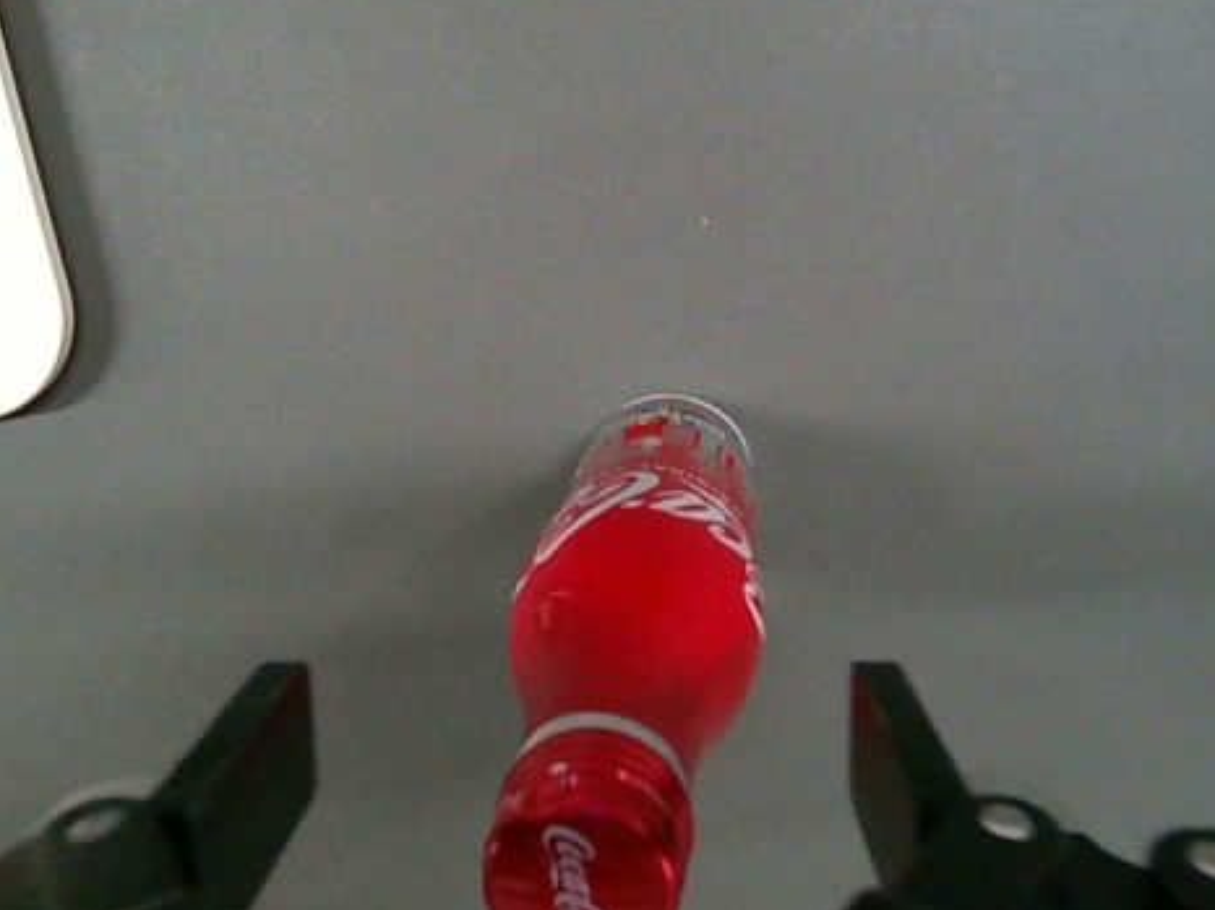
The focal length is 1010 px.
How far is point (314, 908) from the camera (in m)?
0.333
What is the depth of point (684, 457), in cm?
24.1
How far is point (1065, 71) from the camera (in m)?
0.278
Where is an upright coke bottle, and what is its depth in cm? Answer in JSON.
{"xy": [642, 671], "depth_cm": 16.7}
